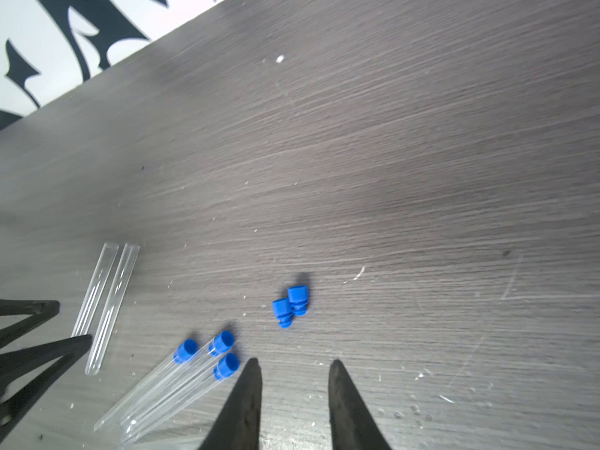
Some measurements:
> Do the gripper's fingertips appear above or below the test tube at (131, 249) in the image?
below
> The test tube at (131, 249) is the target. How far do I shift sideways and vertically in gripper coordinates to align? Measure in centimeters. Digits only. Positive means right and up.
(-22, -8)
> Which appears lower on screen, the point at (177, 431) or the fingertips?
the point at (177, 431)
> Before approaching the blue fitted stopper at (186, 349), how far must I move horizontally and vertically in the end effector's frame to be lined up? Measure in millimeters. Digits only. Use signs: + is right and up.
(-113, -117)
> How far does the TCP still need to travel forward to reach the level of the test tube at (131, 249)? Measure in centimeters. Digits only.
21
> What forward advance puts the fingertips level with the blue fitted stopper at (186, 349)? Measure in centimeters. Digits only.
10
